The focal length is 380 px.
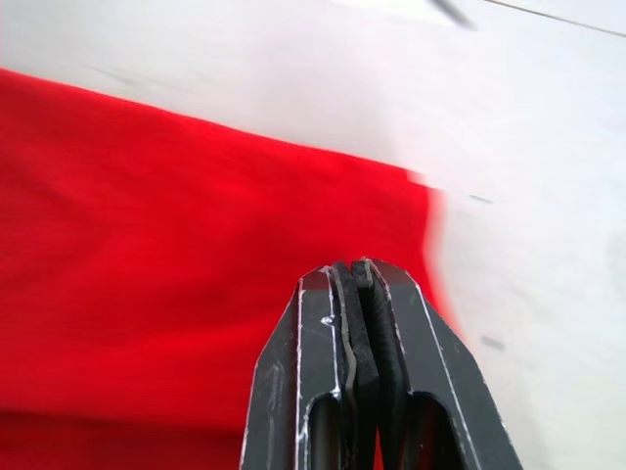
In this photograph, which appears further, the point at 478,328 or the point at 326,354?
the point at 478,328

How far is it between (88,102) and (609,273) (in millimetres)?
185

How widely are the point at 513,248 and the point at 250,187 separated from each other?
91mm

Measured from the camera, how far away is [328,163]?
0.13 meters

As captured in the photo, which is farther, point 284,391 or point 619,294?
point 619,294

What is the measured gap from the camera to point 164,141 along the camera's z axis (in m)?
0.12

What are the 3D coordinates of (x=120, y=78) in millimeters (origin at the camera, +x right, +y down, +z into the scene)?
(-60, -48, 117)

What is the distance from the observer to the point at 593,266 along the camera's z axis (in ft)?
0.45

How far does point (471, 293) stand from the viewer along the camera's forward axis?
0.12 metres

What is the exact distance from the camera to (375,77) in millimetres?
146

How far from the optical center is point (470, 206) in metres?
0.13

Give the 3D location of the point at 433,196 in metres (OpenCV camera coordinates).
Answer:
(0.041, -0.013, 0.128)

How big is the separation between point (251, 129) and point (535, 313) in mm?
108

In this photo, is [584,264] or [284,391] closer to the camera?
[284,391]

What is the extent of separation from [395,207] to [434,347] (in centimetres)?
6.7

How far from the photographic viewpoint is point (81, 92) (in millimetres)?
112

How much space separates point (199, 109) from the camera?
118 millimetres

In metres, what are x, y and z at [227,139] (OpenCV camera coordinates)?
(-0.027, -0.030, 0.120)

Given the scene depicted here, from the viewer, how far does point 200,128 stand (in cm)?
11.9

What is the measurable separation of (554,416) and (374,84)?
124 mm
